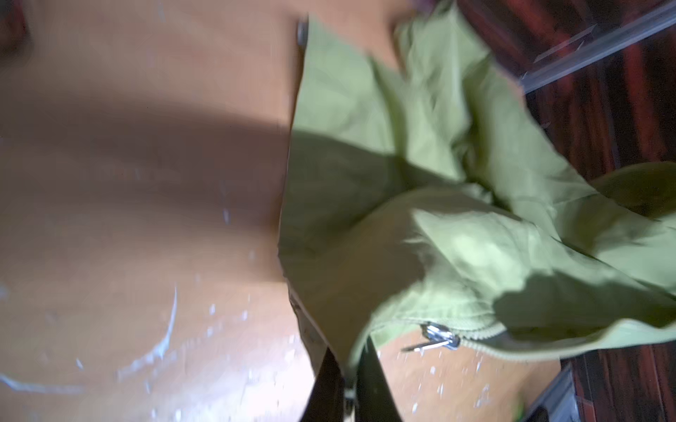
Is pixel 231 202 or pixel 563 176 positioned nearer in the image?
pixel 231 202

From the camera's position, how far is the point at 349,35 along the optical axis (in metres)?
0.306

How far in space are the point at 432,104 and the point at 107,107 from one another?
353 mm

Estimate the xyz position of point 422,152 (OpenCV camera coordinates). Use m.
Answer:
(0.099, -0.079, 0.319)

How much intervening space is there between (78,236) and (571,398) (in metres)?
0.948

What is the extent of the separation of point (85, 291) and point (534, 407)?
707 millimetres

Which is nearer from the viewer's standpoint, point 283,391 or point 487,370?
point 283,391

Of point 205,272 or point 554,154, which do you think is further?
point 554,154

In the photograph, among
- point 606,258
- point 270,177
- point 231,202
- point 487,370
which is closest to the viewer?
point 231,202

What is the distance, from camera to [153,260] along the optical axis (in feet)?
0.559

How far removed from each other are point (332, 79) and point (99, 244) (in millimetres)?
249

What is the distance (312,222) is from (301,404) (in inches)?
6.18

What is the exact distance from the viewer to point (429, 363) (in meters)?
0.321

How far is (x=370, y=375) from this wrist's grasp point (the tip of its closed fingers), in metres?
0.024

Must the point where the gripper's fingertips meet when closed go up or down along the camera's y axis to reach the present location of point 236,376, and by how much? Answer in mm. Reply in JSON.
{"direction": "down", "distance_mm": 71}

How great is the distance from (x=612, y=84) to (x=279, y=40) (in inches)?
30.52

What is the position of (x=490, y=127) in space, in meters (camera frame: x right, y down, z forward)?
(0.190, -0.110, 0.319)

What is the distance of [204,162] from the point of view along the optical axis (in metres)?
0.196

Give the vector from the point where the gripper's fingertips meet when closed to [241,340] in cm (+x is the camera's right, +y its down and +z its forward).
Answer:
(-8.8, 4.6, 10.3)

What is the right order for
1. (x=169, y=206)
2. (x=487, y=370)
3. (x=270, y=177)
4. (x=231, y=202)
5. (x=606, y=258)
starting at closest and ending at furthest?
(x=169, y=206) → (x=231, y=202) → (x=270, y=177) → (x=606, y=258) → (x=487, y=370)

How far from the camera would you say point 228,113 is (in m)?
0.212

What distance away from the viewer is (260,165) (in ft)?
0.730

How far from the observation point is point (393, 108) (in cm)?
31.4

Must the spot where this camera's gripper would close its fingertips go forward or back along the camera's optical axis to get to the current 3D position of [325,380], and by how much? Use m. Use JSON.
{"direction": "back", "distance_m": 0.024}

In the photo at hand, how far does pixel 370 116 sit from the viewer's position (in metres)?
0.299

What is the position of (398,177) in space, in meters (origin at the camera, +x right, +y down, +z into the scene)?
(0.064, -0.045, 0.307)

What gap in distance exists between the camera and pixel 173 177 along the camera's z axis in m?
0.183
